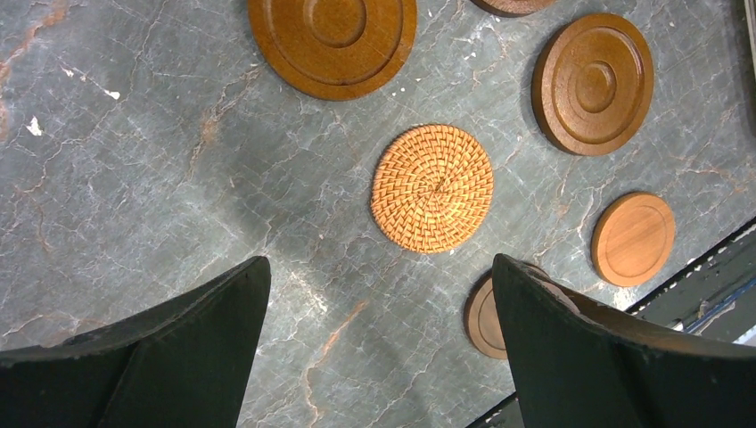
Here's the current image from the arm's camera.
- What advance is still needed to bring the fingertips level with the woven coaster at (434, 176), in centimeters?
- about 12.7 centimeters
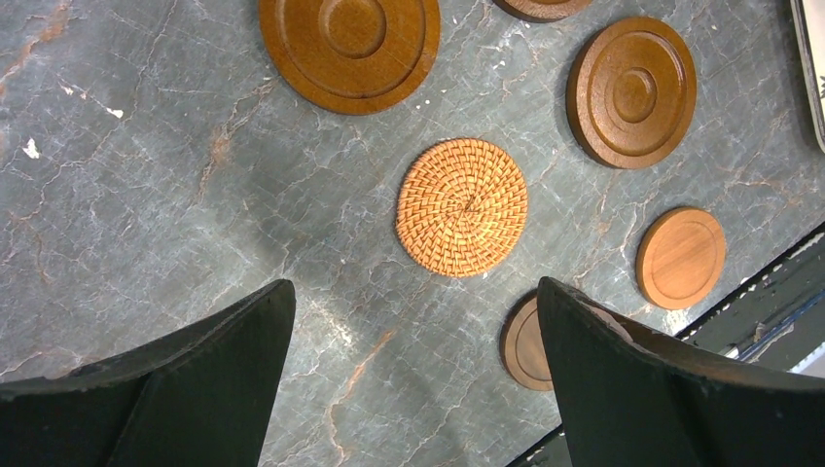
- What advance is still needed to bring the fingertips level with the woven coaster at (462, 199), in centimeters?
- about 12.6 centimeters
